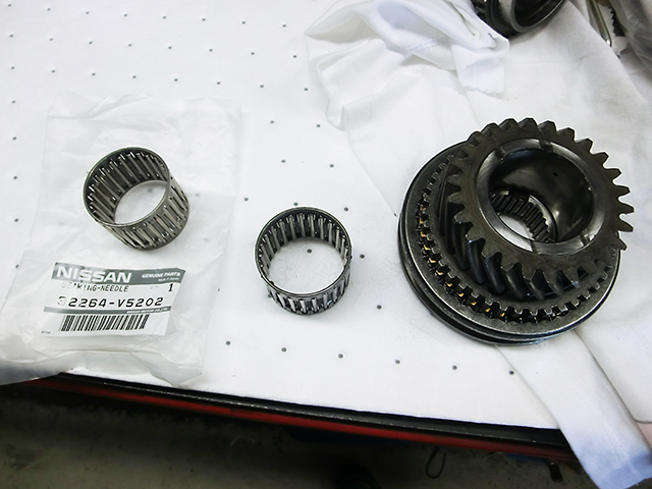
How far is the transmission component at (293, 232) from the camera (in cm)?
21.1
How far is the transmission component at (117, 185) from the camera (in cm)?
23.0
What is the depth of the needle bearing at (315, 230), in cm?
21.1
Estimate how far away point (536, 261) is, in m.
0.179
